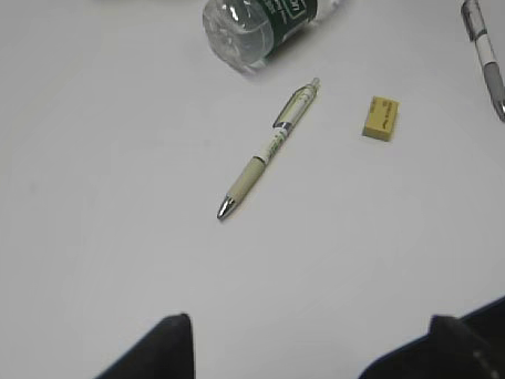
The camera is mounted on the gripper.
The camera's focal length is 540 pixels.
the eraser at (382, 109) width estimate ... 2.0 centimetres
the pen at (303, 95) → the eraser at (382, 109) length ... 6.2 centimetres
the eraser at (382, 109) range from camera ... 42.0 centimetres
